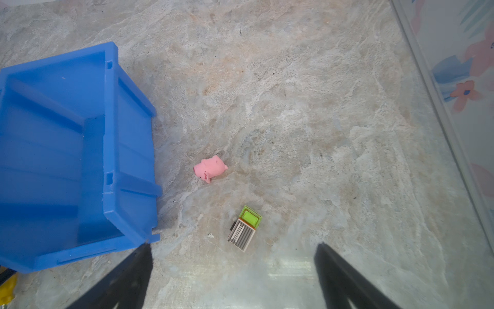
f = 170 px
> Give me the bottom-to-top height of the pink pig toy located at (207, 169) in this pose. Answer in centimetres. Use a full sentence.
The pink pig toy located at (207, 169) stands 3.2cm high.
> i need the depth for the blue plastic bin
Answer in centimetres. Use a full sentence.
Seen from the camera, the blue plastic bin lies at a depth of 28.5cm.
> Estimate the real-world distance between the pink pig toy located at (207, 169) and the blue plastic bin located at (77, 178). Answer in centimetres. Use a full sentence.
In the real scene, the pink pig toy located at (207, 169) and the blue plastic bin located at (77, 178) are separated by 22.3cm, point to point.
